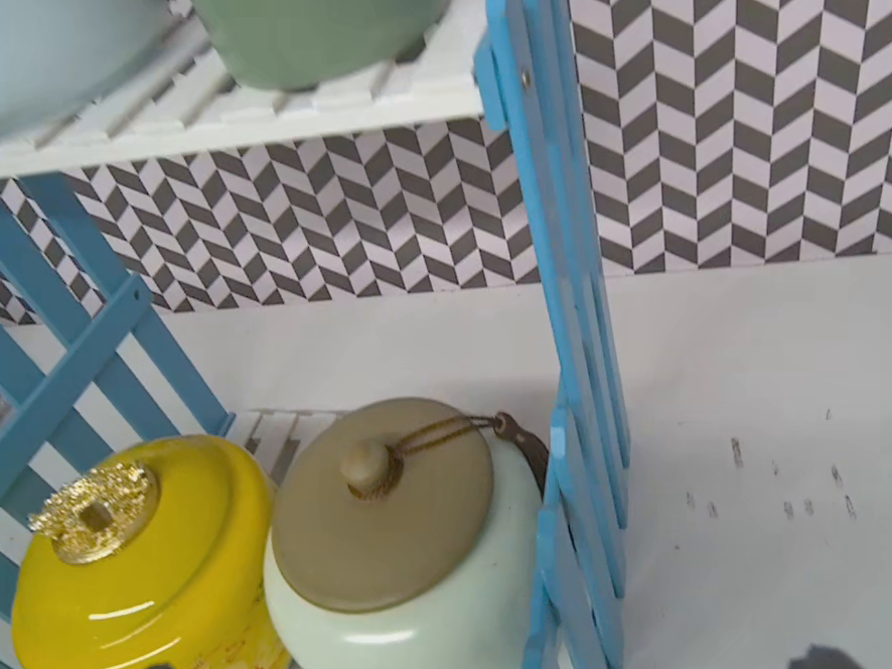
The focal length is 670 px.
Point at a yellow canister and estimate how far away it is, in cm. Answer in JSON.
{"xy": [138, 591], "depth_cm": 29.2}
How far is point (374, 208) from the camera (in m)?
0.536
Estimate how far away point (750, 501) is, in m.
0.377
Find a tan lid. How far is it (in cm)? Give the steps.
Position in the image: (373, 533)
Opposite edges: (292, 586), (462, 433)
Span in the image = √((462 − 292)² + (586 − 433)²) = 229 px
Physical span ≈ 9.1 cm
Depth = focal length × physical span ÷ span in the image = 670 × 9.1 ÷ 229 = 26.6 cm
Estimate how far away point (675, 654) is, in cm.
33.0
